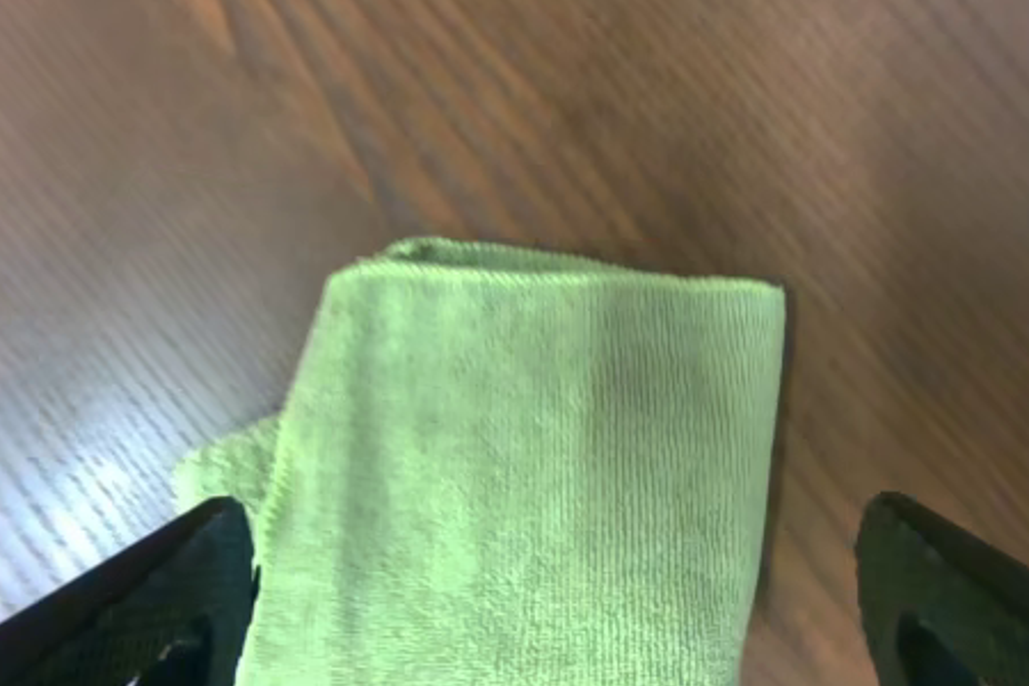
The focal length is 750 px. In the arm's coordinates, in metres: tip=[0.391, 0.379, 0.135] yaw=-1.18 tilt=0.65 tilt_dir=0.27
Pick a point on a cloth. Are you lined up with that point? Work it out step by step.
Cloth: pixel (497, 481)
Spot straight below the gripper: (504, 489)
Offset right in the image ≈ -0.002 m
Offset up in the image ≈ 0.002 m
Image right, in the arm's axes = (cos(yaw), sin(yaw)) = (cos(-1.18), sin(-1.18)) = (0.381, -0.925)
Image up, in the arm's axes = (-sin(yaw), cos(yaw)) = (0.925, 0.381)
Move = offset right × image right + offset up × image up = -0.002 × (0.381, -0.925) + 0.002 × (0.925, 0.381) = (0.001, 0.003) m
Target = tip + move = (0.391, 0.379) + (0.001, 0.003) = (0.392, 0.382) m
Distance to move = √(0.001² + 0.003²) = 0.003 m
Lined up (within 0.02 m)? 0.003 < 0.02, so yes
